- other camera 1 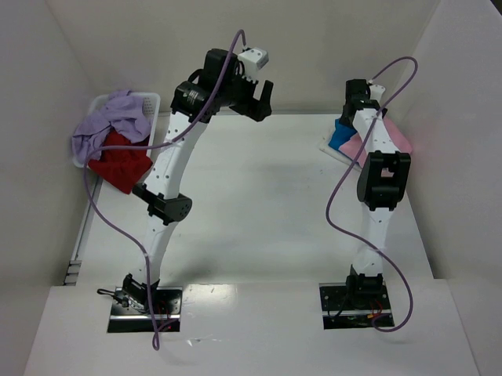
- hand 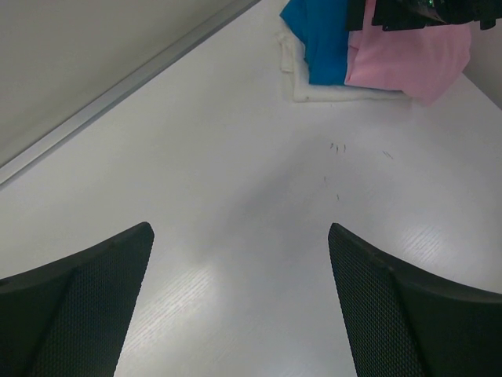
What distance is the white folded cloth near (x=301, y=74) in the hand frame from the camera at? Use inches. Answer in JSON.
{"result_in": 20.4}
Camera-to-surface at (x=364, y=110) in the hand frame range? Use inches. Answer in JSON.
{"result_in": 21.3}
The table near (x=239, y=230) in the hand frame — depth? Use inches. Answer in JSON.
{"result_in": 19.0}
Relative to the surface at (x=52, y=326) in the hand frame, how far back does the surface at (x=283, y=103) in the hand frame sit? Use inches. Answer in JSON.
{"result_in": 18.0}
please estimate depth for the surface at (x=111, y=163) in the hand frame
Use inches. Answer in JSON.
{"result_in": 19.1}
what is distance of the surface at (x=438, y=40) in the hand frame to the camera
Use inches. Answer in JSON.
{"result_in": 18.2}
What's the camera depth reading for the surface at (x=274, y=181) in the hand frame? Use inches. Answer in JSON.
{"result_in": 19.8}
